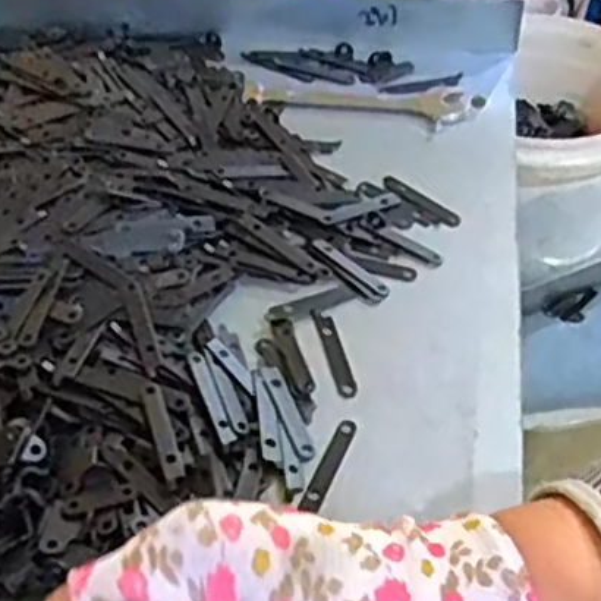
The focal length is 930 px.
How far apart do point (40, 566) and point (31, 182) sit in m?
0.222

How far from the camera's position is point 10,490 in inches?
14.78

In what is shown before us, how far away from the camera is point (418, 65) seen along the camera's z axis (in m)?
0.602

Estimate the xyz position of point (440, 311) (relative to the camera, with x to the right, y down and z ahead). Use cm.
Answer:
(6.9, 0.5, 45.8)

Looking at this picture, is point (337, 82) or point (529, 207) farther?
point (529, 207)

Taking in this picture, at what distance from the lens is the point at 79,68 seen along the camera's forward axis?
584mm

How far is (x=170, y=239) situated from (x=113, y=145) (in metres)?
0.080

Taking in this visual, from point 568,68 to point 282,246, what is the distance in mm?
443

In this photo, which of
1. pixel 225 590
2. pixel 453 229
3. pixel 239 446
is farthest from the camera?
pixel 453 229

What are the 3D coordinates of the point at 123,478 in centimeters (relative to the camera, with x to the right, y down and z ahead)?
(-7.2, 7.3, 38.4)

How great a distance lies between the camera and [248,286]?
0.469 metres

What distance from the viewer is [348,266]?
47.7cm

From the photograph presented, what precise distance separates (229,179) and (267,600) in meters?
0.297

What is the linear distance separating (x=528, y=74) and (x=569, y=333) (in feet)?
0.807

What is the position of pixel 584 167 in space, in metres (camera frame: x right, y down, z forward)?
(0.206, -0.097, 0.671)

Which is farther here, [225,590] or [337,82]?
[337,82]

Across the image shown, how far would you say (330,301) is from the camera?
0.463 meters

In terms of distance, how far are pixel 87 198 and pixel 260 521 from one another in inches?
10.49

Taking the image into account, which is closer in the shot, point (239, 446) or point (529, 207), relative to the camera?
point (239, 446)

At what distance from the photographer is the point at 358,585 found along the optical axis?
26.3 cm

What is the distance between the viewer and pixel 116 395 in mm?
410

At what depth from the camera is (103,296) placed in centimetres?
44.5

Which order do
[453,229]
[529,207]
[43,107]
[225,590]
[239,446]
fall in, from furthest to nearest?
[529,207] > [43,107] > [453,229] > [239,446] > [225,590]
